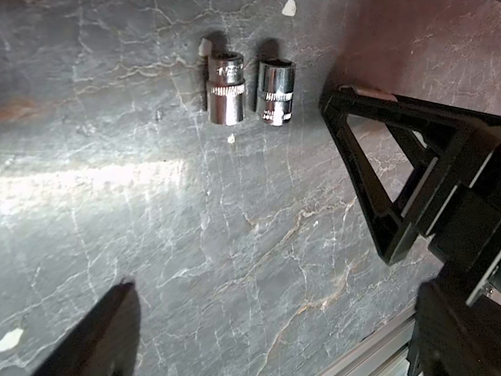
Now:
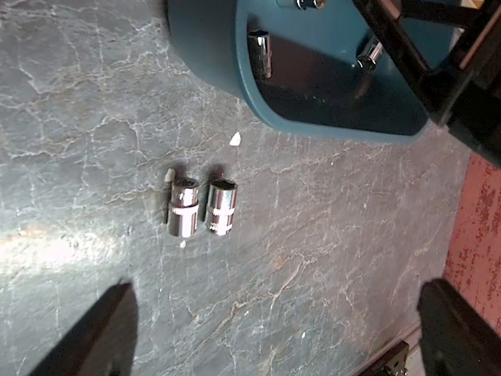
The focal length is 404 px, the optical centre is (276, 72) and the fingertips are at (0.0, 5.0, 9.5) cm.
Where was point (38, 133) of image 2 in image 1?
out of view
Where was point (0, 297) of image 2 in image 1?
out of view
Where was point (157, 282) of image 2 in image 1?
[202, 183]
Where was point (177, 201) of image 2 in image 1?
[217, 79]
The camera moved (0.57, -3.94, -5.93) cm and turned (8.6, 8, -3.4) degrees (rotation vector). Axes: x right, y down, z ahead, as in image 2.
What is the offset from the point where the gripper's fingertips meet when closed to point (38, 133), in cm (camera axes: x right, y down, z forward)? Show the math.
Match in image 1: out of view, so can't triangulate
Estimated depth ≈ 16.3 cm
Right of the camera ≈ -9.6 cm
Down from the camera ≈ 2.3 cm
Offset = (right, down, depth) − fingertips = (-9.6, 2.3, 16.3) − (0.0, 5.0, 9.5) = (-9.6, -2.7, 6.8) cm
If I closed now, would that point be between the fingertips? no
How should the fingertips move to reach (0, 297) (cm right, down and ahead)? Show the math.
Match in image 1: out of view, so can't triangulate
Estimated depth ≈ 16.2 cm
Right of the camera ≈ -11.1 cm
Down from the camera ≈ 8.5 cm
Offset = (right, down, depth) − fingertips = (-11.1, 8.5, 16.2) − (0.0, 5.0, 9.5) = (-11.1, 3.5, 6.7) cm
If I closed now, would that point be between the fingertips? no
